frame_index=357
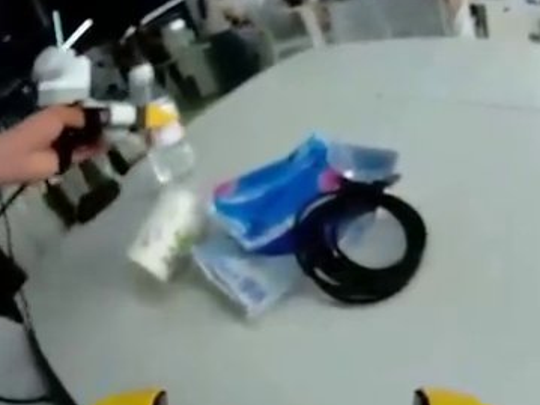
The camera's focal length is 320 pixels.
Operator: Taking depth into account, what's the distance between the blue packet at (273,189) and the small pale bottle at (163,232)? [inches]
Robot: Around 4.3 inches, point to point.
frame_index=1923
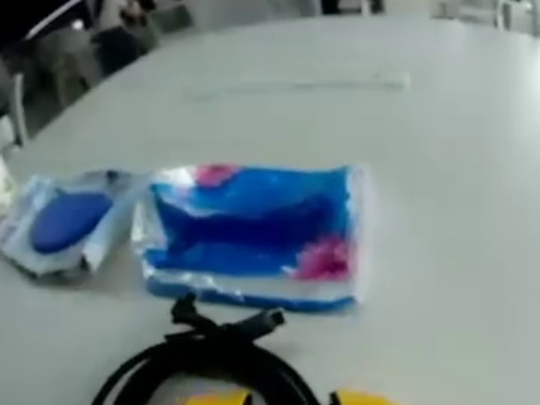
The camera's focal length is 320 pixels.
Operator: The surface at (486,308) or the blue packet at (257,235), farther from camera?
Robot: The blue packet at (257,235) is further.
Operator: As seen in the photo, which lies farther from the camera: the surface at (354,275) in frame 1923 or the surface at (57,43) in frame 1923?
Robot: That would be the surface at (57,43) in frame 1923.
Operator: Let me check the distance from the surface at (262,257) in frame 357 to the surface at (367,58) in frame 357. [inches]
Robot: 27.1 inches or so.
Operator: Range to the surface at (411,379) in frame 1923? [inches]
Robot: Estimated at 4.4 inches.
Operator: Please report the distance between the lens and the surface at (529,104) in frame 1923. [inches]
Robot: Roughly 11.0 inches from the viewpoint.
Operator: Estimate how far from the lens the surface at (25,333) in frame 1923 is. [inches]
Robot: It's roughly 6.7 inches from the lens.
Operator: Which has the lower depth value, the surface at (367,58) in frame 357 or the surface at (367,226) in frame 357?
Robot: The surface at (367,226) in frame 357, I think.
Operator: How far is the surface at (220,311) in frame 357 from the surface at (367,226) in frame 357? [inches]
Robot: Around 5.6 inches.
